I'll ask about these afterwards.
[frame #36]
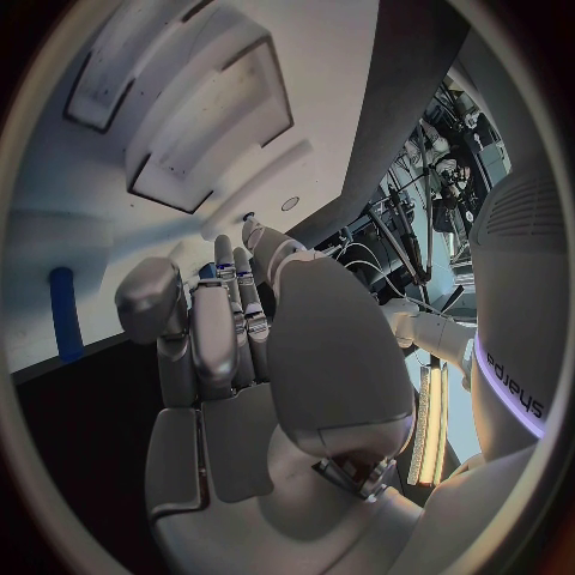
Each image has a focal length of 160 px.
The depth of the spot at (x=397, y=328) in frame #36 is 16 in.
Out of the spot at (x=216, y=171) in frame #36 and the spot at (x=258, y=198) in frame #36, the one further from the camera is the spot at (x=258, y=198) in frame #36.
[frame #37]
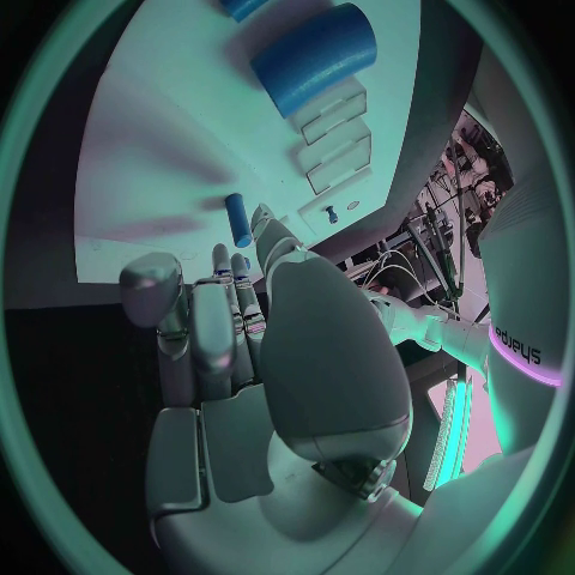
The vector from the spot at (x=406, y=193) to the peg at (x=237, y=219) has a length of 15 in.
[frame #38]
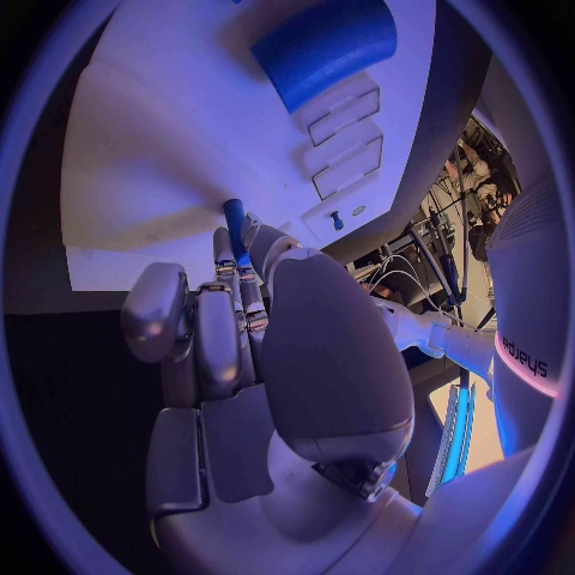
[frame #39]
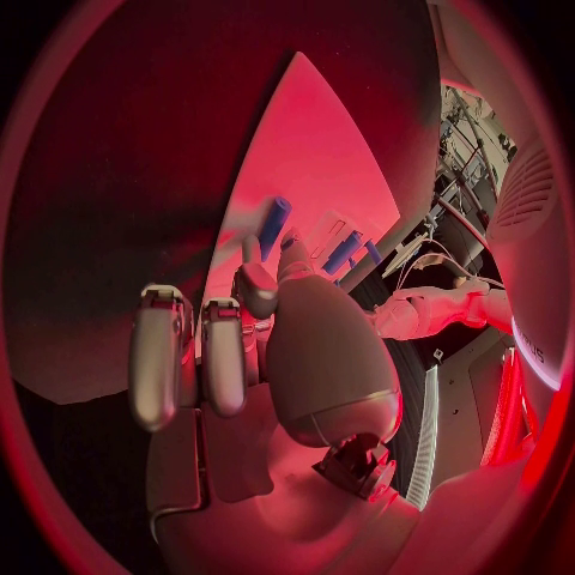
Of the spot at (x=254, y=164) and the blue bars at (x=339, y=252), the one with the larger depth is the blue bars at (x=339, y=252).
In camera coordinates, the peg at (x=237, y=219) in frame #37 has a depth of 5 in.
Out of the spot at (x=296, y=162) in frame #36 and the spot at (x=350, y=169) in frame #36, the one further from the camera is the spot at (x=350, y=169) in frame #36.
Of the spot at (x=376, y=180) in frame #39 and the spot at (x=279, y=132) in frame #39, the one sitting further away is the spot at (x=376, y=180) in frame #39.
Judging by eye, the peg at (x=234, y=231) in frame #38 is 5 in from the camera.
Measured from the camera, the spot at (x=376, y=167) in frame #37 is 7 in away.
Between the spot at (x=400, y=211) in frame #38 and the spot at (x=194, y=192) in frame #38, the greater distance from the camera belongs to the spot at (x=400, y=211) in frame #38.
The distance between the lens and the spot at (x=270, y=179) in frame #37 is 6 in.
